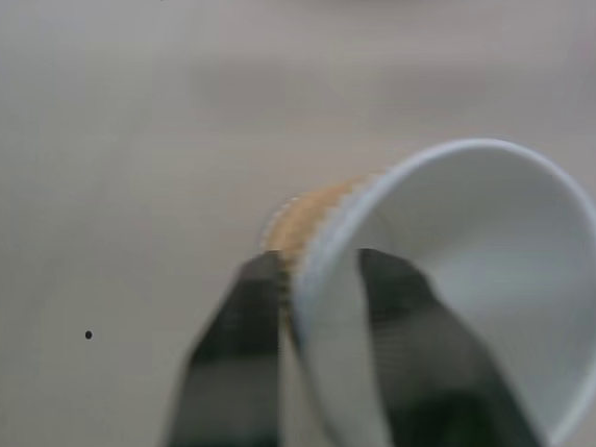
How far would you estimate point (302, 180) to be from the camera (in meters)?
0.163

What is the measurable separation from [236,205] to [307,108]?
47mm

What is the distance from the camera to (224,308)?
0.071 metres

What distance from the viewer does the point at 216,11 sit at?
0.501ft

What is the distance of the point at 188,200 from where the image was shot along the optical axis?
154 mm

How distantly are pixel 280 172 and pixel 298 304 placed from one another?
86 millimetres

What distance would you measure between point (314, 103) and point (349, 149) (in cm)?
2.3

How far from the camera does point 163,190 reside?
15.2cm

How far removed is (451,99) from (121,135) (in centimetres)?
13.2

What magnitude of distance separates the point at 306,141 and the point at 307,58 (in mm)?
32

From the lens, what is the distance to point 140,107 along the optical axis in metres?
0.149

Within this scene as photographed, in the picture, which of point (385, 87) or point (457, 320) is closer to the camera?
point (457, 320)

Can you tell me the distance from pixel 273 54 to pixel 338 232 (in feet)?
0.326

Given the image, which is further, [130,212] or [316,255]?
[130,212]

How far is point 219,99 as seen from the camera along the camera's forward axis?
155 mm

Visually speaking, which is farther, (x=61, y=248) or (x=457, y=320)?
(x=61, y=248)

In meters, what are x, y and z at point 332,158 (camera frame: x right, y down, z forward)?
(0.014, -0.026, 0.165)

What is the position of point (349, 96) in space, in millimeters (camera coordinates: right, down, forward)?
(20, -50, 165)

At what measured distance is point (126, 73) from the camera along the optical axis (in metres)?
0.147

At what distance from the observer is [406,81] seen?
17.0 cm

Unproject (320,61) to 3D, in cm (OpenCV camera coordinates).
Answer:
(0.9, -6.3, 16.2)
